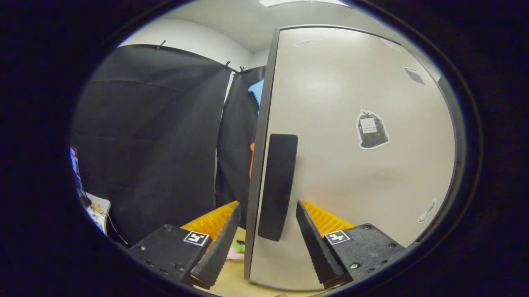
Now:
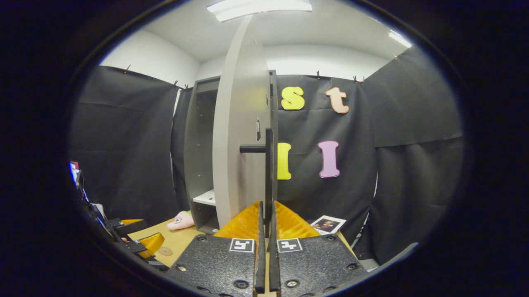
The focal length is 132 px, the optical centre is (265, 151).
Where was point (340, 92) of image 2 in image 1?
out of view
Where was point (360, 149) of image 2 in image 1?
out of view
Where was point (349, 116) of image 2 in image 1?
out of view
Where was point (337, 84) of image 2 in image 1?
out of view
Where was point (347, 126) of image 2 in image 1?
out of view
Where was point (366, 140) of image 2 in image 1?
out of view
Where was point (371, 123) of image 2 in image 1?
out of view
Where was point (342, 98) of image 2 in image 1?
out of view
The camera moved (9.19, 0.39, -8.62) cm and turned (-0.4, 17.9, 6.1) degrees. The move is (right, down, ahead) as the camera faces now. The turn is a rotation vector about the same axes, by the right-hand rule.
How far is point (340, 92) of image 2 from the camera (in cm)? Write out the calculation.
Match in image 1: out of view, so can't triangulate
Estimated depth ≈ 21.7 cm
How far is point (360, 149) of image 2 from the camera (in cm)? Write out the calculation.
Match in image 1: out of view, so can't triangulate
Estimated depth ≈ 20.4 cm
